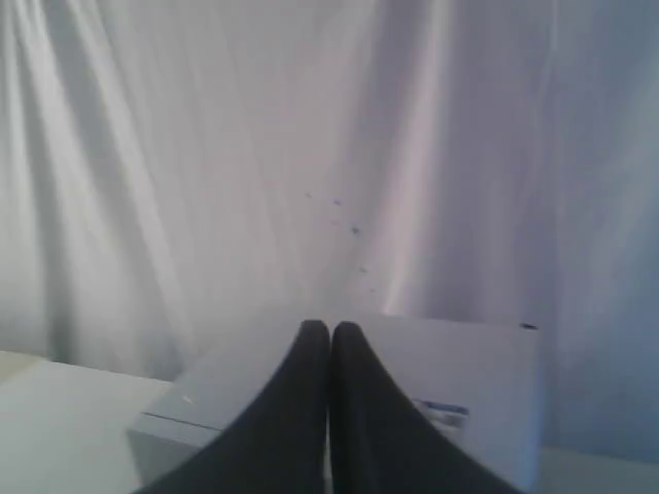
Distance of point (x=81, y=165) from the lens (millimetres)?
around 1016mm

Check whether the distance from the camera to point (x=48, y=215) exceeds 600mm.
yes

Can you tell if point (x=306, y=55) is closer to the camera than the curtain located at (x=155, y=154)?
yes

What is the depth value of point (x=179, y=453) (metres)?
around 0.576m

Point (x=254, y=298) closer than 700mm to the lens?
no

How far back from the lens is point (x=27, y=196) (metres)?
around 1.123m

